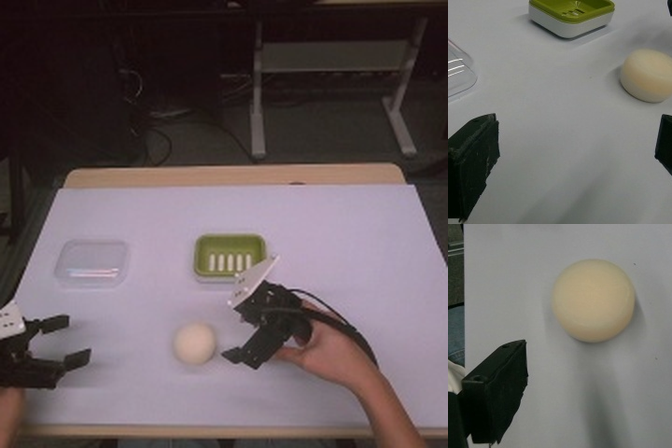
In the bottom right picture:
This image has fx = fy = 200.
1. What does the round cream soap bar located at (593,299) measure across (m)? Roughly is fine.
0.06 m
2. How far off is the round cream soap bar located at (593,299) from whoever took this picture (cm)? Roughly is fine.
15 cm
